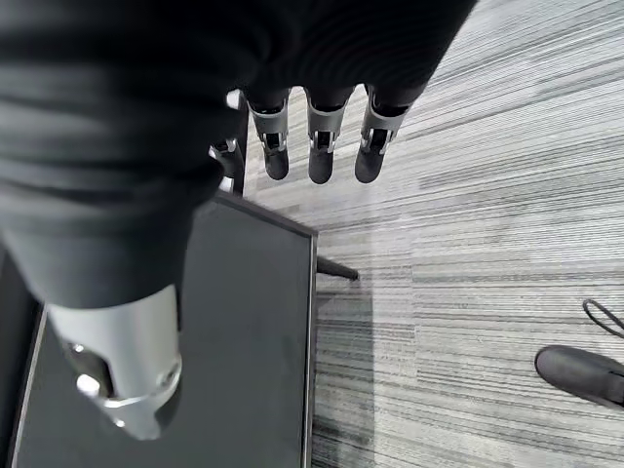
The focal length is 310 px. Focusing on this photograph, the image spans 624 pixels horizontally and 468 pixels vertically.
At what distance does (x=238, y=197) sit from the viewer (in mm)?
385

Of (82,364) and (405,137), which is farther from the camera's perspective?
(405,137)

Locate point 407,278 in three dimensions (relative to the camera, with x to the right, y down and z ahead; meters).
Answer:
(0.236, 0.062, 0.653)

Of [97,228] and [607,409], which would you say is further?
[607,409]

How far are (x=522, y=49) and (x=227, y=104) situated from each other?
2.652ft

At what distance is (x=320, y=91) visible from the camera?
13.1 centimetres

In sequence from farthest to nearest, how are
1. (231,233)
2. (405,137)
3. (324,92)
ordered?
(405,137)
(231,233)
(324,92)

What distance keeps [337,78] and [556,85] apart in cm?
72.8

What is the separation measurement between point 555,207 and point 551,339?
0.224m

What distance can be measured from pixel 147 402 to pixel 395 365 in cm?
63.5

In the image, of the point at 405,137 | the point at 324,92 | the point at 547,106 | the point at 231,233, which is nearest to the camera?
the point at 324,92

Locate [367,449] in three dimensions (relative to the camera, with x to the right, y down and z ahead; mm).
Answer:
(145, 407, 628)

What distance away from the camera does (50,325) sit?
224 mm

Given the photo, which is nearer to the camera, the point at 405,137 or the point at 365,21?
the point at 365,21

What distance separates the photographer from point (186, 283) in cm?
31.4

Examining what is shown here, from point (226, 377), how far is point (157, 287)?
30.9 centimetres

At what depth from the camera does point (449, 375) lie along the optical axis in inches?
22.44

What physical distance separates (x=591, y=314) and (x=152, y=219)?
65.0cm

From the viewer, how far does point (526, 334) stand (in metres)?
0.520

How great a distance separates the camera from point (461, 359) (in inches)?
22.28

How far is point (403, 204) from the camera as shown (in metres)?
0.693

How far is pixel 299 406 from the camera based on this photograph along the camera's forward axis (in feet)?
1.450

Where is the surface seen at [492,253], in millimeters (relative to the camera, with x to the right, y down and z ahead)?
(365, 9, 572)
